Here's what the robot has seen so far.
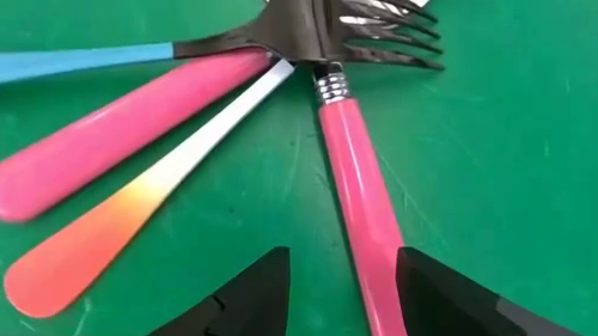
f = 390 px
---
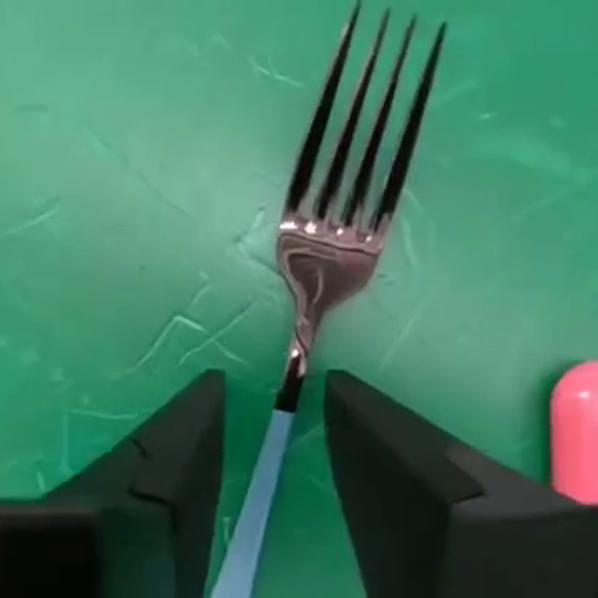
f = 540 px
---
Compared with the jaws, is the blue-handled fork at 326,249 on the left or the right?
right
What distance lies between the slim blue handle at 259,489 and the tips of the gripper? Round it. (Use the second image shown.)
approximately 2 centimetres
